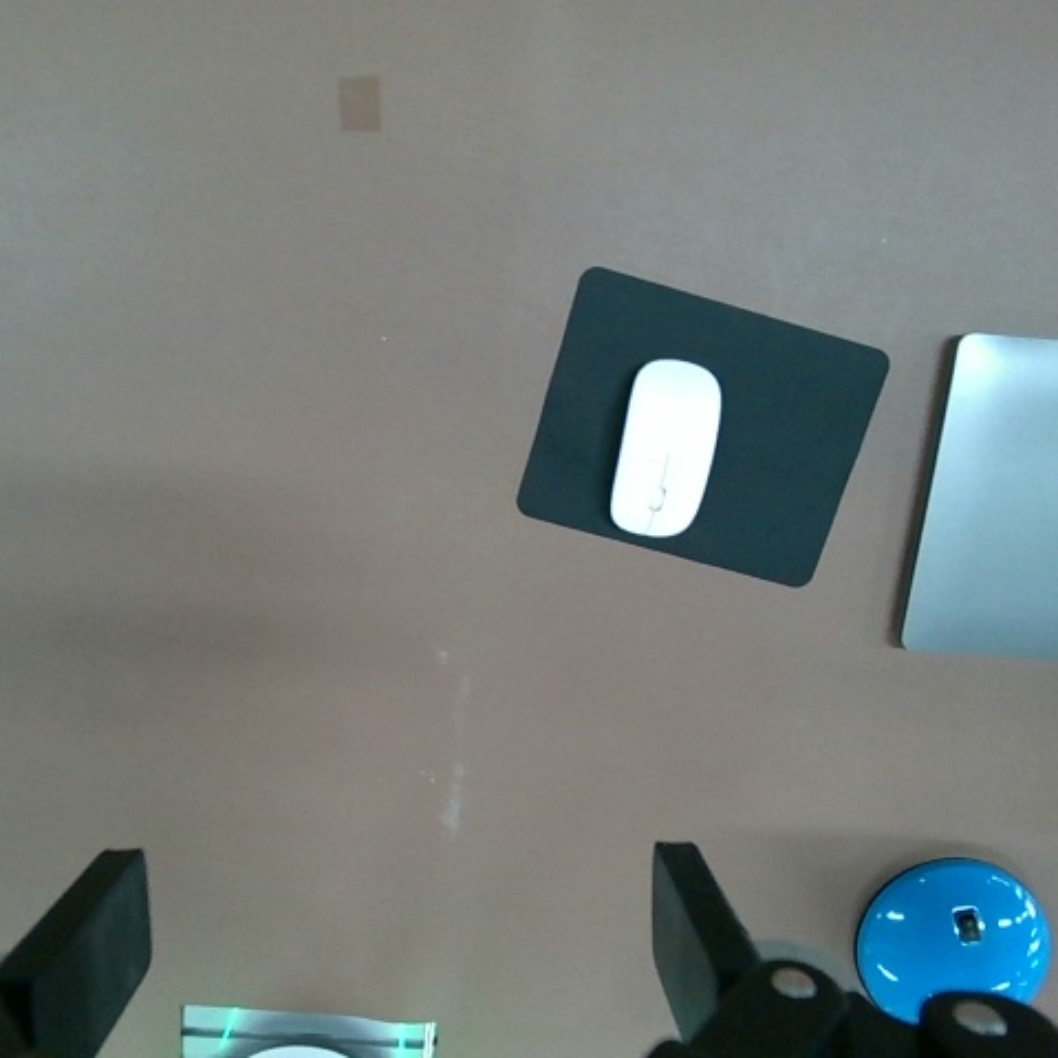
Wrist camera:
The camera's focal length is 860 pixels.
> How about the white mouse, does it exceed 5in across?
No
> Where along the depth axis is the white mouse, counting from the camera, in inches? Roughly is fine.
Roughly 21in
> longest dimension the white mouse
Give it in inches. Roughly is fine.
Roughly 4in
